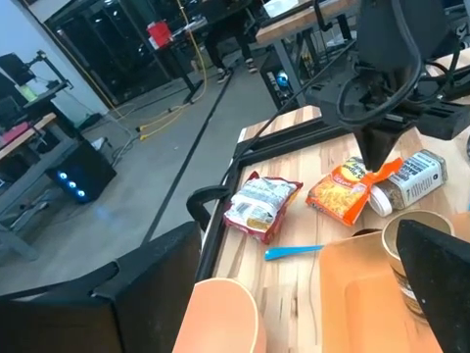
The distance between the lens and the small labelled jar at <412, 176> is seventeen inches.
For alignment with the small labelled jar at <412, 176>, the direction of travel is right.
